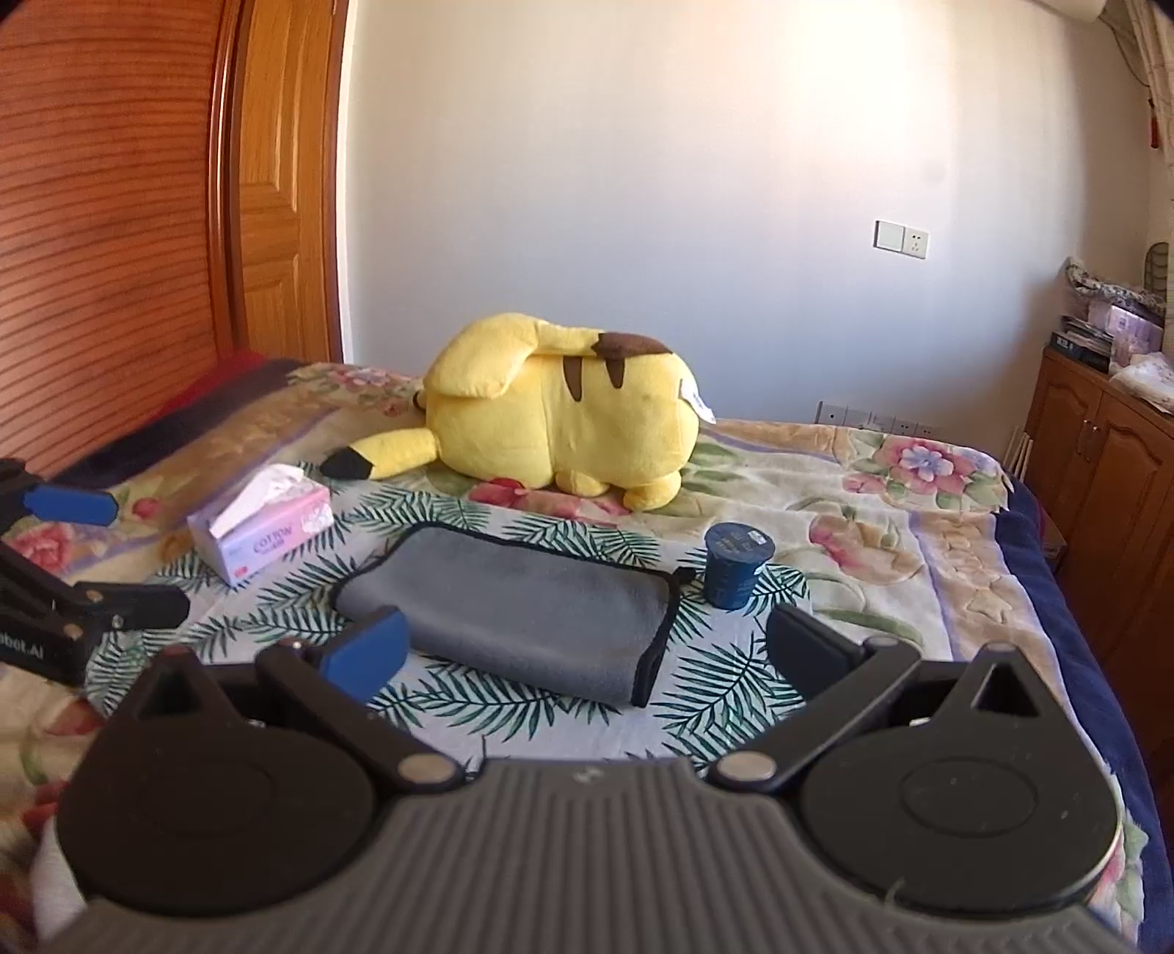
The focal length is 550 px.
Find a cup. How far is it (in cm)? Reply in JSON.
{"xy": [737, 566], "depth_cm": 47.7}
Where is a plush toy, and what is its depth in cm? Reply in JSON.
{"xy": [563, 411], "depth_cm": 69.7}
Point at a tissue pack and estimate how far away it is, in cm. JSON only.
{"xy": [259, 525], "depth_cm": 48.0}
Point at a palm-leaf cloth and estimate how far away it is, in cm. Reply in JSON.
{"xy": [558, 718], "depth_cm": 37.9}
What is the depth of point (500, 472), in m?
0.71
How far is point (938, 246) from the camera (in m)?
1.25
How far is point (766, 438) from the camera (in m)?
0.88
